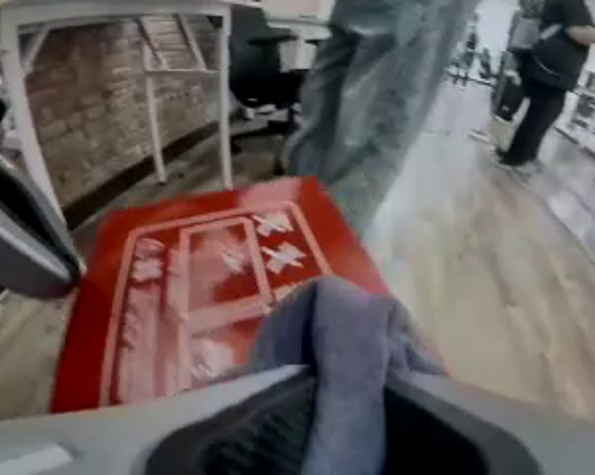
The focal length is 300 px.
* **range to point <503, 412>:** 6.0 cm
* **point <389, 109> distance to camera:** 54.1 cm
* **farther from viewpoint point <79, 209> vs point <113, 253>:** Point <79, 209>
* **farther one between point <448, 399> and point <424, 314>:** Point <424, 314>
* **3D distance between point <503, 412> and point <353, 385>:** 4.4 cm
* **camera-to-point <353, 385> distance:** 8.6 cm
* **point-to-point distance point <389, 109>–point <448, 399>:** 57.5 cm
